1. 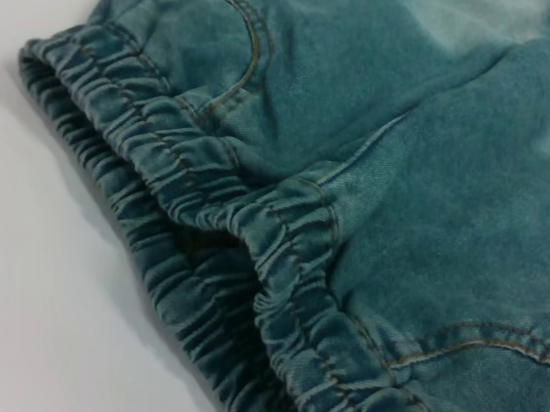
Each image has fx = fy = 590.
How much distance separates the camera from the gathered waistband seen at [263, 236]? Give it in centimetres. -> 19.5
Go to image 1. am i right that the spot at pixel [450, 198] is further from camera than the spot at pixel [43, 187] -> Yes
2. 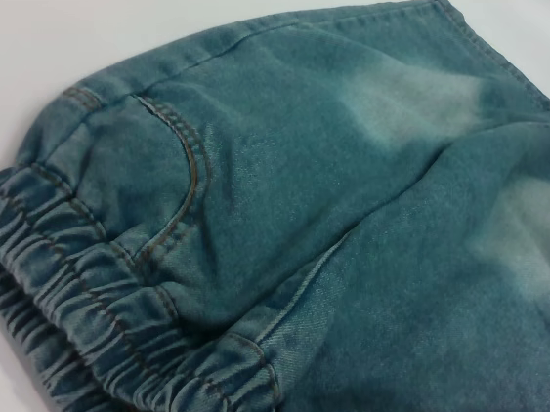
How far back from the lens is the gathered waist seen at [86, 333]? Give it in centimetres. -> 20.6
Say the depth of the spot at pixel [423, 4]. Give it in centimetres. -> 53.8
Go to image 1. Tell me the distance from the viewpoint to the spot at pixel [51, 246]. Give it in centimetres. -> 20.3
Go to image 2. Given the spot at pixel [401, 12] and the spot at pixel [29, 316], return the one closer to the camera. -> spot at pixel [29, 316]
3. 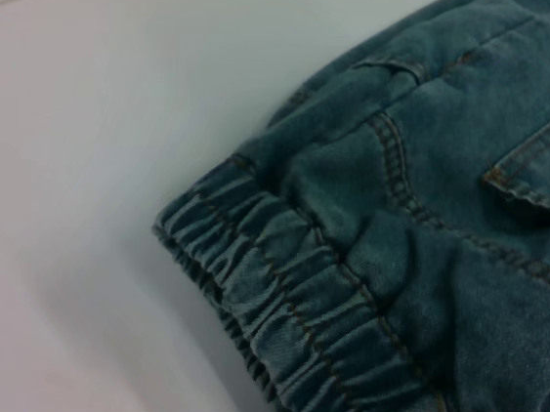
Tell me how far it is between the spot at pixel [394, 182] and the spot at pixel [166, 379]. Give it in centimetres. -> 11.5
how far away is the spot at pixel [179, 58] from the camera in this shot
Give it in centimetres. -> 27.7
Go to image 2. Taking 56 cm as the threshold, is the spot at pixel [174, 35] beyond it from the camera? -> No
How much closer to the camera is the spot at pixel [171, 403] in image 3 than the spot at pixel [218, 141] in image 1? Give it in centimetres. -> 3.3
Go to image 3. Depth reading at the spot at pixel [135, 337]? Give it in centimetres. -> 20.7
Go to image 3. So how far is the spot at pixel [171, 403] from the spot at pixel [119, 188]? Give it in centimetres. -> 8.7
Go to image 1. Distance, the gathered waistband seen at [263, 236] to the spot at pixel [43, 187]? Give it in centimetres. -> 8.3
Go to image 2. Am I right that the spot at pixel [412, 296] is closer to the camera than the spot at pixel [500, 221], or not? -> Yes
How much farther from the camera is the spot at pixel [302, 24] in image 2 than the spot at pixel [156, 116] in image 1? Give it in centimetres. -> 18.5
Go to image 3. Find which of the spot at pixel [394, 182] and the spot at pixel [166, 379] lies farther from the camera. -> spot at pixel [394, 182]
